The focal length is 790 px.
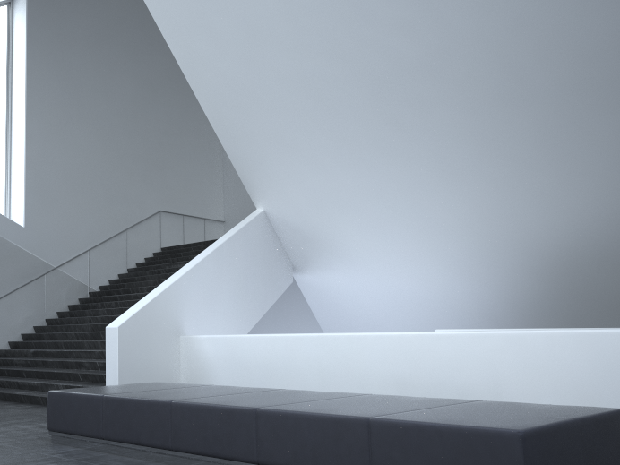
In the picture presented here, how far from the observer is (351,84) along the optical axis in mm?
11914

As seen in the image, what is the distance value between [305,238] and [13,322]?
712 centimetres

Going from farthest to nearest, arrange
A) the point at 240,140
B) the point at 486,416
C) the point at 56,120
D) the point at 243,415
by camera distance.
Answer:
the point at 56,120 → the point at 240,140 → the point at 243,415 → the point at 486,416

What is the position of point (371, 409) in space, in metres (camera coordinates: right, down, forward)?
(0.46, 1.34, 6.11)

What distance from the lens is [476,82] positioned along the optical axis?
34.1 ft

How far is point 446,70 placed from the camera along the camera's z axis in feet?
34.5

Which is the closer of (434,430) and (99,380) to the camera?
(434,430)

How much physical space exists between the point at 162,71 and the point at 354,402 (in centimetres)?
1905

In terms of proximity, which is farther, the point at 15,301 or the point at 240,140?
the point at 15,301

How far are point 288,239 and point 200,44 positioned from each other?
18.3 feet

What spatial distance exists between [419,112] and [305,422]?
6.59 metres

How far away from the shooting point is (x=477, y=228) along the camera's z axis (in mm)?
13008

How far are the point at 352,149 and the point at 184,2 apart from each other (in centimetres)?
365

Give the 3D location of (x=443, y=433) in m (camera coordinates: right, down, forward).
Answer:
(0.84, 1.27, 5.13)

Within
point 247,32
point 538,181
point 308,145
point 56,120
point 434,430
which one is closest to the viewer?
point 434,430

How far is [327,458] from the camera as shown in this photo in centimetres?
579

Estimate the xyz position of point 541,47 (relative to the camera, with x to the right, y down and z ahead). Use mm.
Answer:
(2659, -2139, 9334)

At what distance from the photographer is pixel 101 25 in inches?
851

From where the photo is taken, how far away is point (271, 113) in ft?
45.5

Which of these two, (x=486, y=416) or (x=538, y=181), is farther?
(x=538, y=181)

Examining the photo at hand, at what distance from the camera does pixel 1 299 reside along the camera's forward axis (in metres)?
17.8

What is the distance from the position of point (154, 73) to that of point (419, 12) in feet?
49.2

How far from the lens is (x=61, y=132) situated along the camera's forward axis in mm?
19929
